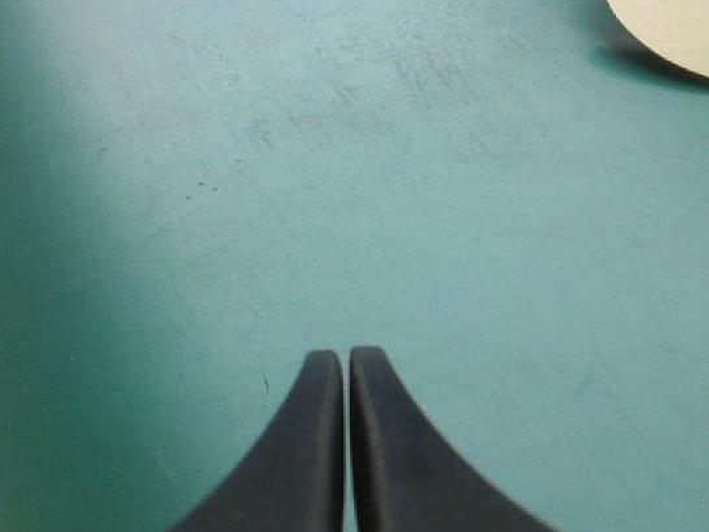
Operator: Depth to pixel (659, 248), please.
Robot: About 36.3 centimeters.
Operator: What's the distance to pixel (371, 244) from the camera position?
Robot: Somewhere near 36.8 centimeters.
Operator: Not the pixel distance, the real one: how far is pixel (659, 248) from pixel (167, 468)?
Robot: approx 27.8 centimeters
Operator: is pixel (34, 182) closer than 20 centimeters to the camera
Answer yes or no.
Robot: No
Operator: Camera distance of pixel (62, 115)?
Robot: Depth: 45.2 centimeters.
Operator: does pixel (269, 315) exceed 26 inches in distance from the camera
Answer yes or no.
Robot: No
